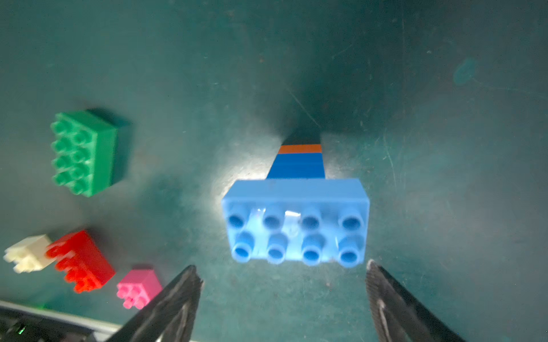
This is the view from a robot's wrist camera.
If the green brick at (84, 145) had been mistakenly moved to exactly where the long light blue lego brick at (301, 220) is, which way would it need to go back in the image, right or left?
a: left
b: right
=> a
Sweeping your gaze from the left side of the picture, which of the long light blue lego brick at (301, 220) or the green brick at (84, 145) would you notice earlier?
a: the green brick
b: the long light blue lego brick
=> a
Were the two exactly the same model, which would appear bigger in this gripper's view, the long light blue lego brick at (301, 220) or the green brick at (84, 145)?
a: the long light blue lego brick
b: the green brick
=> a
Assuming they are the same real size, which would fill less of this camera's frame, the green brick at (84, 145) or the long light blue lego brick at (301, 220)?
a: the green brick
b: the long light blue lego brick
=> a
